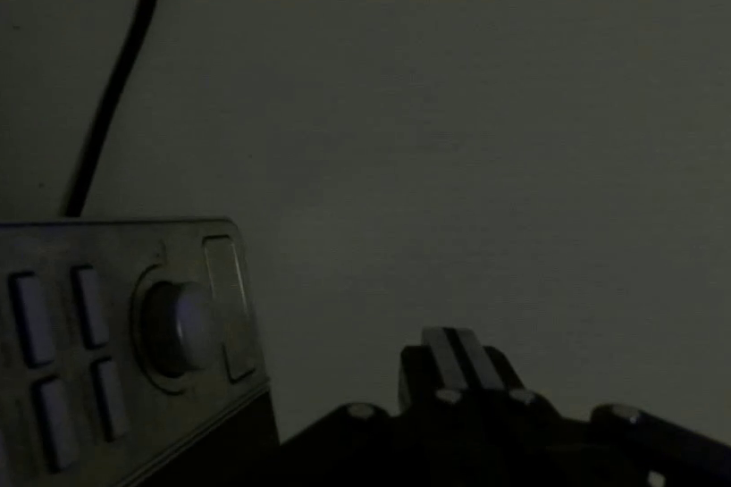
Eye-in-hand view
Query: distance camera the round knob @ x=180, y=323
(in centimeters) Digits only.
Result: 20.5
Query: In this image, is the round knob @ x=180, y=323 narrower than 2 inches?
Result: Yes.
